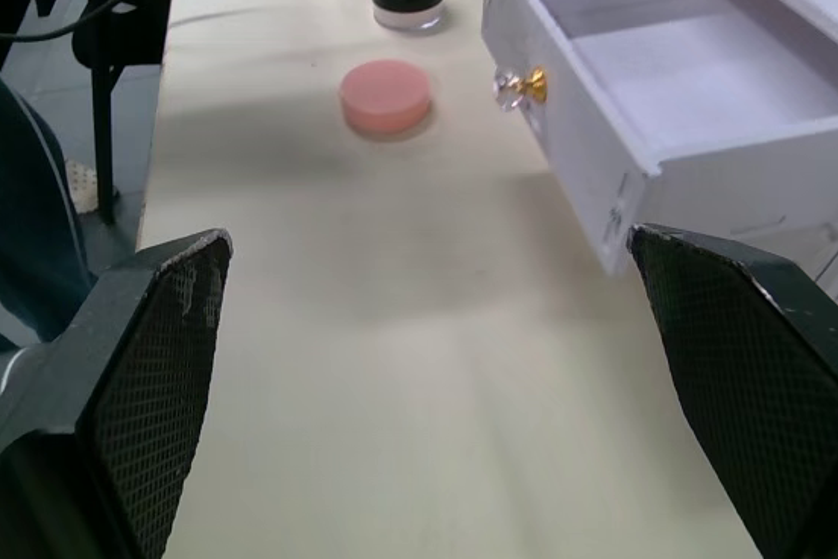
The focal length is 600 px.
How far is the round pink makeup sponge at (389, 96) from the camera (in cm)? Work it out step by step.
Physical span: about 5.3 cm
Endpoints: (340, 96), (430, 96)
Span in pixels = 430 - 340 = 90 px
Distance from the camera = focal length * physical span / span in pixels = 600 * 5.3 / 90 = 35.3 cm
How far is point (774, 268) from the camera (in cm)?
7.4
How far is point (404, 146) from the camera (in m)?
0.340
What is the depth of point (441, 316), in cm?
26.2
